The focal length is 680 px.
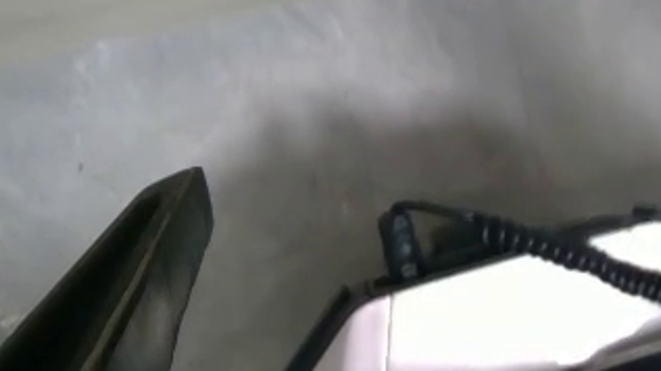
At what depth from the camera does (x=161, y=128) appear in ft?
2.140

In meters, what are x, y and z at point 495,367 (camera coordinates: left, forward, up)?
(-0.114, 0.454, -0.126)

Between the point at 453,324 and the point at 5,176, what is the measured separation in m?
0.435

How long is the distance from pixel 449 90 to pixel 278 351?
0.310 meters

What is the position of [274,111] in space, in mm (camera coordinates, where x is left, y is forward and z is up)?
(50, 657, 69)

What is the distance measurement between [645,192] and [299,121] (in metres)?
0.369

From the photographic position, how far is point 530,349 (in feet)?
1.487

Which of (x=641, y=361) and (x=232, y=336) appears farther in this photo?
(x=232, y=336)

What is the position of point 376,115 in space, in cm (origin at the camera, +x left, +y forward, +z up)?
(-4.6, 66.4, 6.7)

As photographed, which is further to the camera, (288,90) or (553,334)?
(288,90)

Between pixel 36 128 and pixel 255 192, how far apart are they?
0.200 metres

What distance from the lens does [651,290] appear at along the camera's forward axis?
1.474 feet

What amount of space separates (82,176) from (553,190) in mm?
456

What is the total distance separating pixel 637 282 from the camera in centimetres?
44.8

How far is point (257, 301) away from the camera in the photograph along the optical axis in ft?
2.221

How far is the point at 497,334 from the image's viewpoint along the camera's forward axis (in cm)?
45.0

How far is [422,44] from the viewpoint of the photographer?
2.163ft

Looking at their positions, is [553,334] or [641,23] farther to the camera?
[641,23]

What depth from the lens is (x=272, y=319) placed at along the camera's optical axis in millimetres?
679

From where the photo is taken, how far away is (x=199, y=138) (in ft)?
2.151

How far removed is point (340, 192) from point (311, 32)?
6.06 inches
